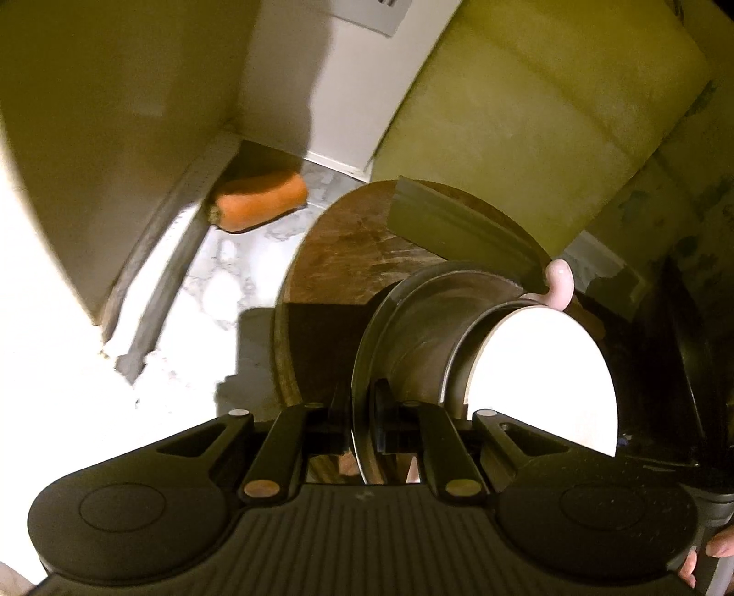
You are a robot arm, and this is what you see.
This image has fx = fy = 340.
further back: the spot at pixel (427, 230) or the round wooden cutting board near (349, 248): spot at pixel (427, 230)
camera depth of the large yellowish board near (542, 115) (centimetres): 31.6
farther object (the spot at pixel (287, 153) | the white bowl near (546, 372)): spot at pixel (287, 153)
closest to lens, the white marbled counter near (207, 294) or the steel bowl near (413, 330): steel bowl
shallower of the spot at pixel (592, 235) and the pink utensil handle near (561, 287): pink utensil handle near (561, 287)
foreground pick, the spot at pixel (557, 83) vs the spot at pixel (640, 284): spot at pixel (557, 83)
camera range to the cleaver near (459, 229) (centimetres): 34.0
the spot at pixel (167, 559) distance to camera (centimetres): 3.5
